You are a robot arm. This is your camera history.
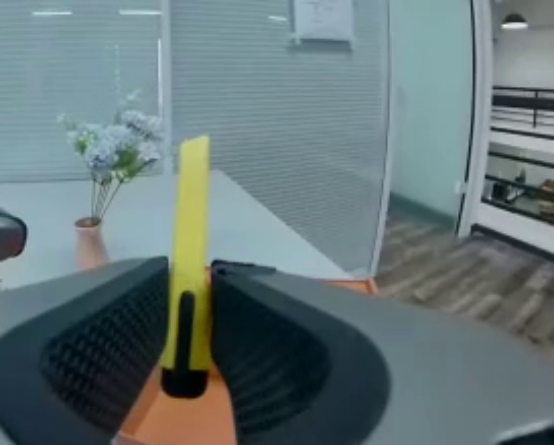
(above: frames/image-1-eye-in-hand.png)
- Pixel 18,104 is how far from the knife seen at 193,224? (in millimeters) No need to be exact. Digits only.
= 1055
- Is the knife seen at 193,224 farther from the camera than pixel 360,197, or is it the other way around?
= pixel 360,197
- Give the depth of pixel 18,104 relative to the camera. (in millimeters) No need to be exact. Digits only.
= 720
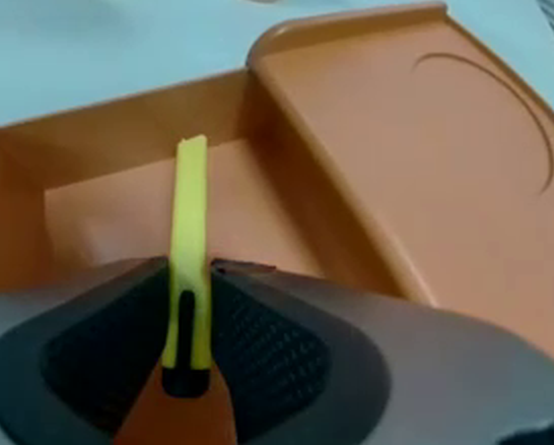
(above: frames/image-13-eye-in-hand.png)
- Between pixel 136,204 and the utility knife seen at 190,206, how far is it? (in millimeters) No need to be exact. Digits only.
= 35
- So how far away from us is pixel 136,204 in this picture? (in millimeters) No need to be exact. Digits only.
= 150
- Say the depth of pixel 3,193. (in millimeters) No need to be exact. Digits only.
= 91
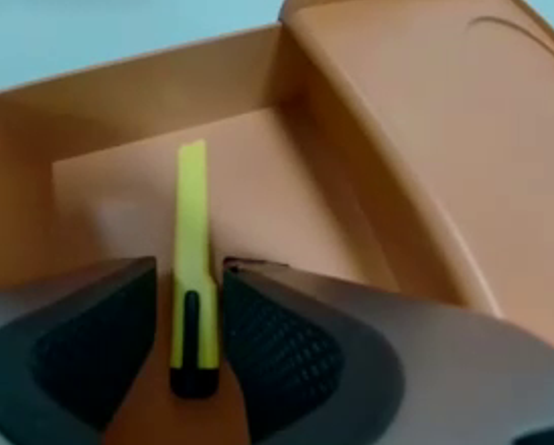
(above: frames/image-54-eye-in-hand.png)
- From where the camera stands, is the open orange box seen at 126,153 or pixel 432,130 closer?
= pixel 432,130
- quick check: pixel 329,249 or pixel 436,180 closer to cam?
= pixel 436,180
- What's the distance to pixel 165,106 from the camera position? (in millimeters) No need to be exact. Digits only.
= 122
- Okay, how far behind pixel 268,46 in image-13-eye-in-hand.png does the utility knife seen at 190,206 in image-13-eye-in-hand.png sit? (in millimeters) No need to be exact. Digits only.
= 21
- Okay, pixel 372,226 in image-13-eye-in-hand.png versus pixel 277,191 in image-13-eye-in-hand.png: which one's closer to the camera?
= pixel 372,226 in image-13-eye-in-hand.png
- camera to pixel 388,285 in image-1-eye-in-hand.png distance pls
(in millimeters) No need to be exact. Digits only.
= 1883
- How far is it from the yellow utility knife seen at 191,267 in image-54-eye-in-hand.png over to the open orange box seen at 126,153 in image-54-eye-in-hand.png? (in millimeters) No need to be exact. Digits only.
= 64
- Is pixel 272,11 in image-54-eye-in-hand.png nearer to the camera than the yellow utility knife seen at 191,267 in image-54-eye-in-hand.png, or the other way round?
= yellow utility knife seen at 191,267 in image-54-eye-in-hand.png
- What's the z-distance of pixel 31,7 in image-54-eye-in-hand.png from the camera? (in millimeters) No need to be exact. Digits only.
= 147
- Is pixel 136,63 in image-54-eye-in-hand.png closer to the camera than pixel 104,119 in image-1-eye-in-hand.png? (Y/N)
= Y
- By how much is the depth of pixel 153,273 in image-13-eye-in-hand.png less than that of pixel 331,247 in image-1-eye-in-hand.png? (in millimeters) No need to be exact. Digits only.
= 1554
